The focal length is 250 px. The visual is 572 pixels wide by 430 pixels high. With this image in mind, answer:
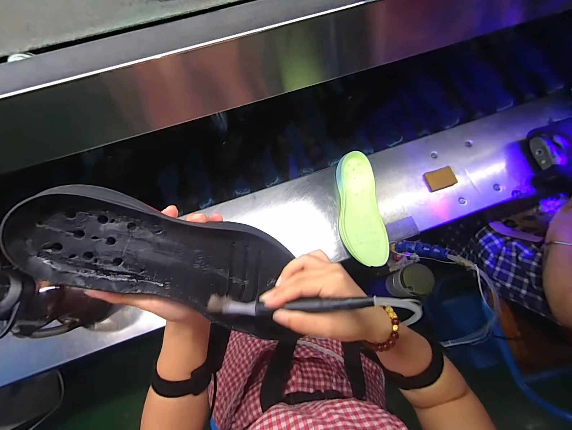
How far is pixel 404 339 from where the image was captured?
0.953 feet

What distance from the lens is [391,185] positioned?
26.05 inches

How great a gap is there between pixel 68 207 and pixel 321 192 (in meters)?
0.52

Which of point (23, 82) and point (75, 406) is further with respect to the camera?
point (75, 406)

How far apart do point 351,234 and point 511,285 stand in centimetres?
51.6

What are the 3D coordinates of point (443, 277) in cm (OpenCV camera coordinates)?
(65.7, 26.1, 105.6)

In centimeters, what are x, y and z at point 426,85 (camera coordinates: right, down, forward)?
(45.7, -42.1, 82.2)

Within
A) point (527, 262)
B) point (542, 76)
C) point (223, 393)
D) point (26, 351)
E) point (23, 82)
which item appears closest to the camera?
point (23, 82)

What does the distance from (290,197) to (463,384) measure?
0.47m

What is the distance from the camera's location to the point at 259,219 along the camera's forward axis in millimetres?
635

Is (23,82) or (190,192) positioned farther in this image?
(190,192)

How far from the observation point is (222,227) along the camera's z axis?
0.28 metres

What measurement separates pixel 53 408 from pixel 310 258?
1431 mm

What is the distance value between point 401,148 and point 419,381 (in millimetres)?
586

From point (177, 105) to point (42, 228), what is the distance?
0.57 metres

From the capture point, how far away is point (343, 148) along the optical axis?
0.73 m

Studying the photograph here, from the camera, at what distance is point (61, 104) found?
0.53 metres

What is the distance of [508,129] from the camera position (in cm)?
71.3

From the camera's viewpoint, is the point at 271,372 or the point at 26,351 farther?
the point at 26,351

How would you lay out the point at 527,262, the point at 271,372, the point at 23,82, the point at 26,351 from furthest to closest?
1. the point at 527,262
2. the point at 26,351
3. the point at 271,372
4. the point at 23,82

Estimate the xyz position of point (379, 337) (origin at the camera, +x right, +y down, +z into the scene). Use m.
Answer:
(0.097, 0.128, 0.264)

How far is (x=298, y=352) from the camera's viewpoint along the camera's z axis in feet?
1.46

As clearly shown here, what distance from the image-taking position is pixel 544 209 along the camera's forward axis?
0.84 m
